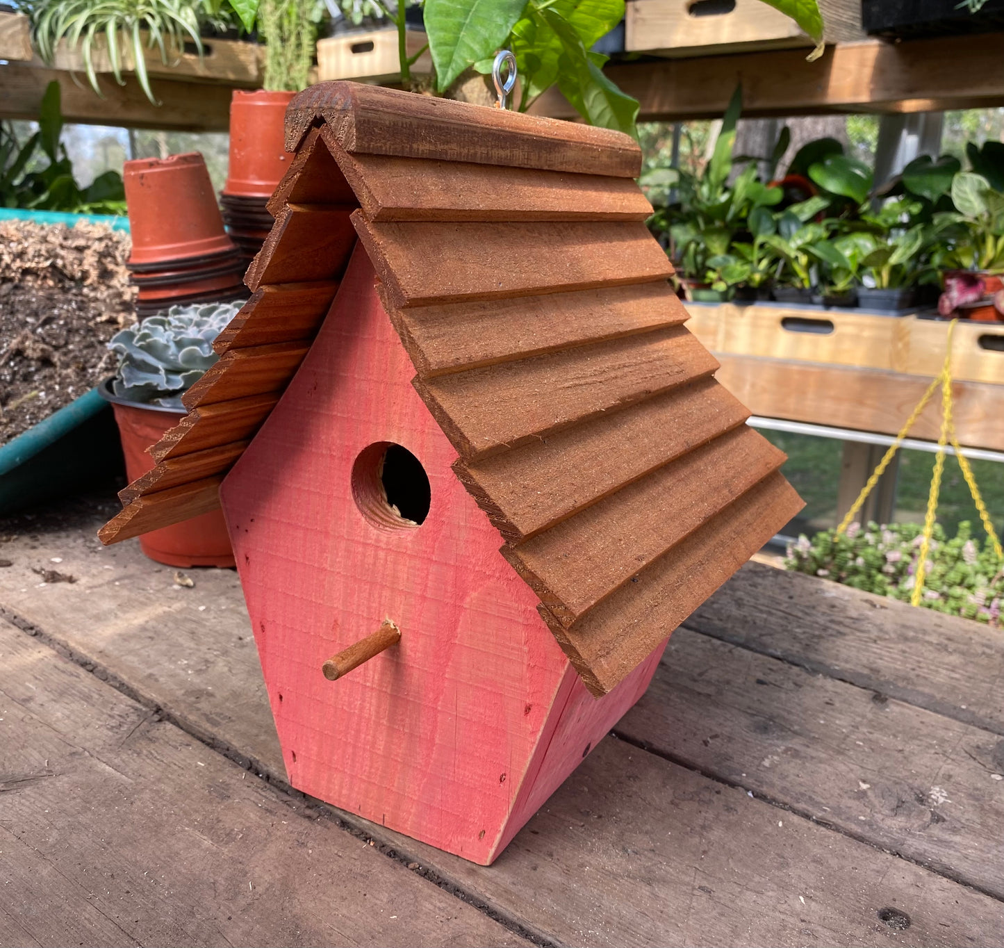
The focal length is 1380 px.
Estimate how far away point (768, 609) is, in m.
0.643
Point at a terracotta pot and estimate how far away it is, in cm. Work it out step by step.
Pixel: (187, 532)
Edge pixels: (105, 383), (202, 564)
Span in pixels = sqrt((202 - 105)^2 + (564 - 383)^2) = 205 px
Actual span: about 9.9 cm
Distance from the camera = focal length * actual span / span in pixels = 1380 * 9.9 / 205 = 66.6 cm
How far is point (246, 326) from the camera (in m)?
0.460
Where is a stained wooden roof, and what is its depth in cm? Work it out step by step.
Pixel: (502, 358)
Edge pixels: (291, 168), (738, 564)
Span in pixels = sqrt((738 - 291)^2 + (564 - 168)^2) = 597 px
Actual span: about 20.4 cm
Distance from the camera = focal length * actual span / span in pixels = 1380 * 20.4 / 597 = 47.2 cm
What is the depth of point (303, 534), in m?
0.505
